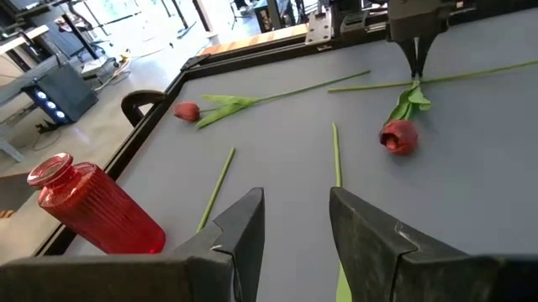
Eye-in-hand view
In camera coordinates, the green stem located at (x=232, y=150) has a depth of 381mm.
A gripper closing on the red tulip located at (x=398, y=137) needs an opening of about 38mm.
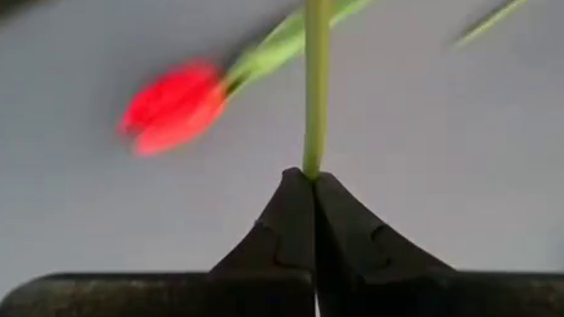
In camera coordinates, the red tulip located at (x=174, y=110) has a depth of 191mm.
